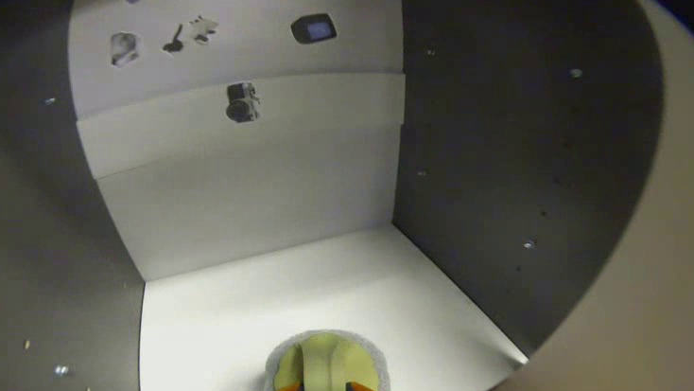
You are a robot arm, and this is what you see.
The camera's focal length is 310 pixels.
(1) Need the closer of the surface at x=211, y=159 and the surface at x=425, y=149 to the camera.
1) the surface at x=425, y=149
2) the surface at x=211, y=159
Solution: 2
(2) Judging from the image, how far is the surface at x=400, y=271 from the surface at x=394, y=308?
1) 2.7 inches
2) 1.9 inches
Solution: 1
(3) Depth order question: does the surface at x=394, y=308 come after the surface at x=296, y=167 going away from the camera?
1) No
2) Yes
Solution: 1
(4) Is the surface at x=482, y=124 or the surface at x=400, y=271 the nearer one?
1) the surface at x=400, y=271
2) the surface at x=482, y=124
Solution: 2
(5) Depth estimate for the surface at x=214, y=302, please.
1) 35.4 inches
2) 11.9 inches
3) 20.5 inches
4) 6.9 inches
Solution: 2
